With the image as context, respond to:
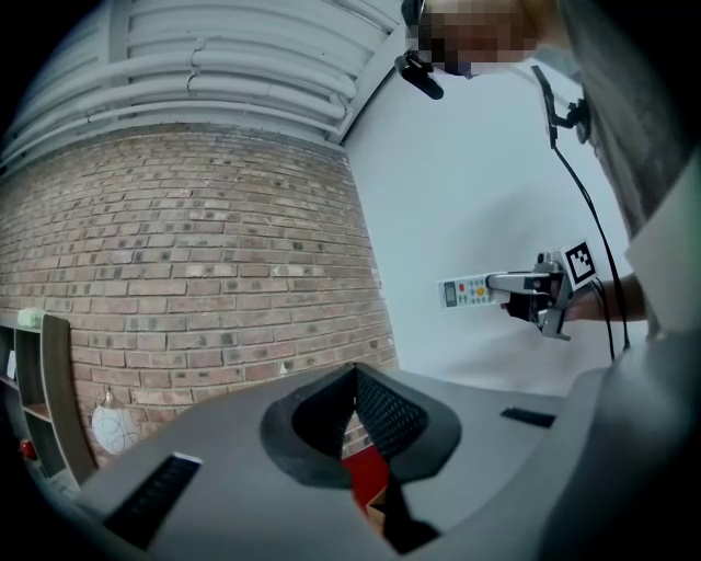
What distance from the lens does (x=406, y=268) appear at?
741 mm

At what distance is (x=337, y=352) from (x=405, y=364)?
35.6cm

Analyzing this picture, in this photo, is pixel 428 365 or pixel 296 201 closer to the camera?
pixel 428 365

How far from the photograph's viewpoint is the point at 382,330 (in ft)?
2.562

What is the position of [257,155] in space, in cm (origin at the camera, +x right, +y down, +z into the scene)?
(-52.4, -71.8, 73.0)

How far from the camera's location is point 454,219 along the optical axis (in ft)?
1.798

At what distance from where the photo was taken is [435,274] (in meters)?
0.625

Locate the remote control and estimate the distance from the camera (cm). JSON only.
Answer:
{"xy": [466, 292], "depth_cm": 26.2}

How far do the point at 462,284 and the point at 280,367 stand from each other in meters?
0.585

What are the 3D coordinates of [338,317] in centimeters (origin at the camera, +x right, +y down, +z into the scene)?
(-4.8, 15.3, 68.6)

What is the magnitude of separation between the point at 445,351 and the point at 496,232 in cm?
47.5

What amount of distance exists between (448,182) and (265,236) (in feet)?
2.555

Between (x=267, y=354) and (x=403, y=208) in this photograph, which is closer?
(x=267, y=354)

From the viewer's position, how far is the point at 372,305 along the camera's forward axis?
0.800m

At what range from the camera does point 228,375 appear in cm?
41.4

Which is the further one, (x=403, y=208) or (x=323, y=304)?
(x=403, y=208)

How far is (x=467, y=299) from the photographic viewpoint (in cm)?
26.1

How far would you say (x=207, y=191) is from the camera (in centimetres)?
53.7
